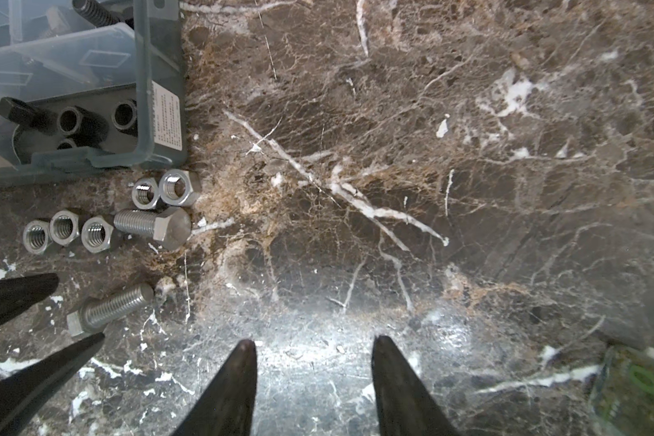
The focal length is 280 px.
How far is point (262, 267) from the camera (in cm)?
19.1
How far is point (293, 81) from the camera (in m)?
0.194
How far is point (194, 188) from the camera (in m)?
0.192
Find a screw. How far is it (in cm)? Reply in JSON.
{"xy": [166, 227], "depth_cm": 17.8}
